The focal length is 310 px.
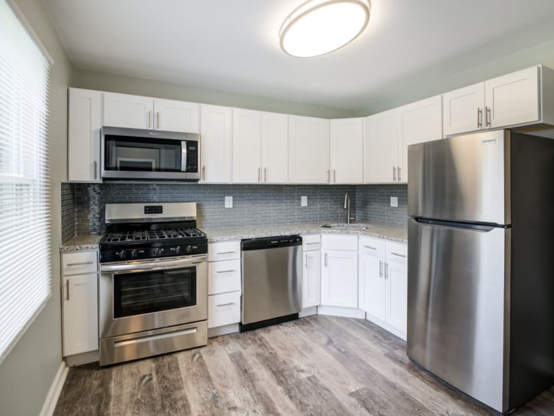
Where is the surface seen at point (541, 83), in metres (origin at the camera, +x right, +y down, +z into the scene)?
(1.74, -0.82, 2.01)

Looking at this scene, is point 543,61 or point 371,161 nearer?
point 543,61

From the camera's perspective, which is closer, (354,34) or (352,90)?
(354,34)

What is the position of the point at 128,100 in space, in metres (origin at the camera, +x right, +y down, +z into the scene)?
(-1.29, -0.93, 2.77)

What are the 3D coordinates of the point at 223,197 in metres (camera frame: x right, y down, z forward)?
(-0.58, -0.12, 3.47)

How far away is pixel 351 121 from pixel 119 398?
10.8ft

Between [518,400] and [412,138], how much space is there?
2.13 metres

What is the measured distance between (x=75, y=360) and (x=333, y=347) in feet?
6.63

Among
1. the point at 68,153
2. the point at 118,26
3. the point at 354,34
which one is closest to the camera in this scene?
the point at 354,34

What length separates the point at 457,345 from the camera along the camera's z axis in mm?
2005

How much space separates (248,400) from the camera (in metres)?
2.00

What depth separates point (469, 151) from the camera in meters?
1.89

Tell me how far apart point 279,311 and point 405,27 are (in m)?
2.58

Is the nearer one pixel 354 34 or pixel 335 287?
pixel 354 34

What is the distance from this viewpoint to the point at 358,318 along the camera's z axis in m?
3.23

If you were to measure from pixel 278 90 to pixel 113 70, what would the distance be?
5.18 ft

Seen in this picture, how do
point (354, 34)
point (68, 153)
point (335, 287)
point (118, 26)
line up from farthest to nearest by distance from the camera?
point (335, 287), point (68, 153), point (118, 26), point (354, 34)

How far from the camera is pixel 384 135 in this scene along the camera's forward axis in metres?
3.29

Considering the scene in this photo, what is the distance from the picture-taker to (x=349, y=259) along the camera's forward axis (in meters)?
3.22

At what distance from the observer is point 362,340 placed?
2.77 m

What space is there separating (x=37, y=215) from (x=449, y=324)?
2625 millimetres

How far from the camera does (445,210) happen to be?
2051 mm

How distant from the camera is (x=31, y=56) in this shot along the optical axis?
170 cm
